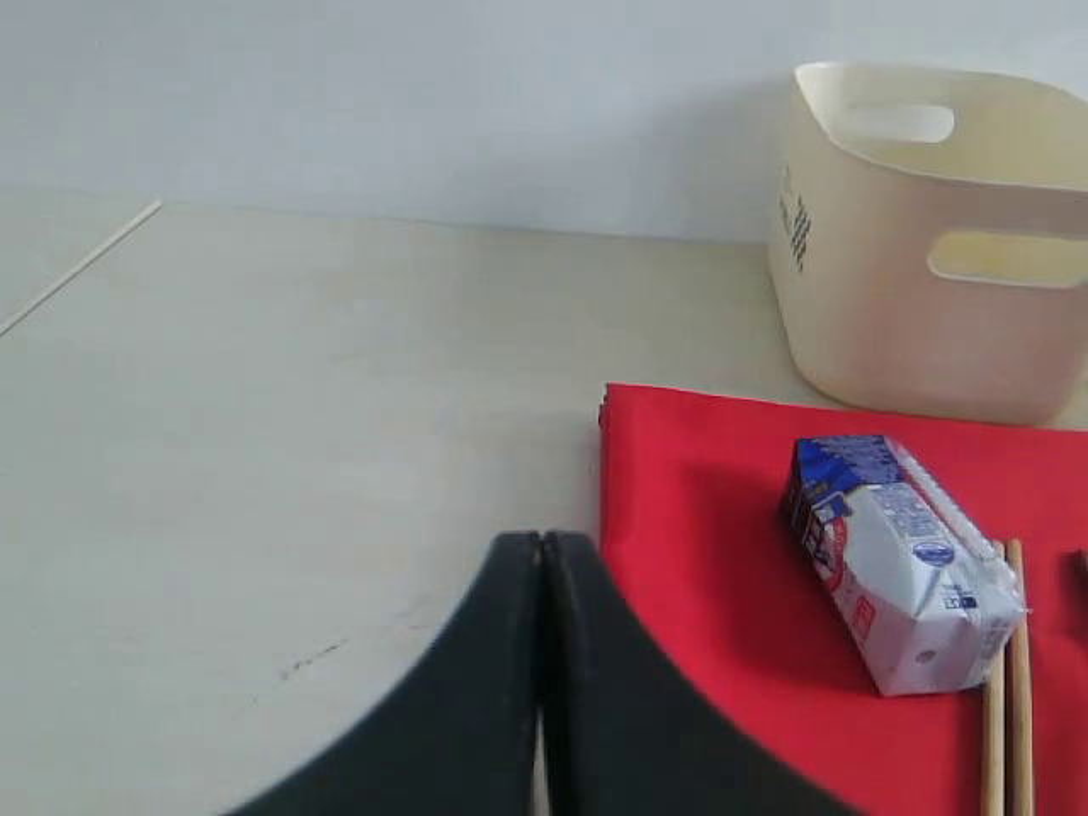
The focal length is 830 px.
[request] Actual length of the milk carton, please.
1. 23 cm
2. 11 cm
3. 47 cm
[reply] 2
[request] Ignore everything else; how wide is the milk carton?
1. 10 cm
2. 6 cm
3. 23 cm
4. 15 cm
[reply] 2
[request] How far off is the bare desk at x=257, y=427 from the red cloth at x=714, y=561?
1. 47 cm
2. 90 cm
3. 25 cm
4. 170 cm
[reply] 3
